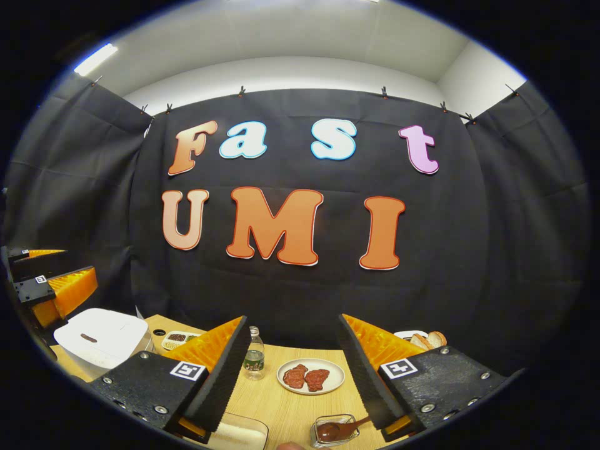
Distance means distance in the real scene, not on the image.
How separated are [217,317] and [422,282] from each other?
3.027 feet

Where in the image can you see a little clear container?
(317, 439)

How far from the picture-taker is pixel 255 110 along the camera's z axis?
32.88 inches

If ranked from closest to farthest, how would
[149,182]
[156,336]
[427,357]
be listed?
[427,357] < [156,336] < [149,182]

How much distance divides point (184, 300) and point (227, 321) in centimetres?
26.4

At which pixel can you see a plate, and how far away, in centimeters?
(310,377), 43.5 centimeters

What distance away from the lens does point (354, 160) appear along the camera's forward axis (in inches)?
30.05

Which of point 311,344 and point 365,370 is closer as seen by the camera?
point 365,370

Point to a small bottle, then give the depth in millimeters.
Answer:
(254, 360), 405 millimeters

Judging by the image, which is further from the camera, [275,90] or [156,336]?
[275,90]

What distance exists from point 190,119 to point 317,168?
83.8 centimetres

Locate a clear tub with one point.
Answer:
[237,432]

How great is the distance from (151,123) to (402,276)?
1.800 meters

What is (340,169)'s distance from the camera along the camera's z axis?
763 mm

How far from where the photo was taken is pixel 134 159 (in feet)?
3.023

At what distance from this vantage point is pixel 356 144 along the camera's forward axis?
2.528ft

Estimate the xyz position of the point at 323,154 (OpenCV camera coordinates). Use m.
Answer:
(0.099, -0.329, 0.775)

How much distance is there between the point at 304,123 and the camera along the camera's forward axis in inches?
31.55

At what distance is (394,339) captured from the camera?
0.295ft

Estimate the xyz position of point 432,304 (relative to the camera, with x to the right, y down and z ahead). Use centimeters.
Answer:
(59.4, 39.2, 67.4)

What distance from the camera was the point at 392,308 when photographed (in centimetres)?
69.5
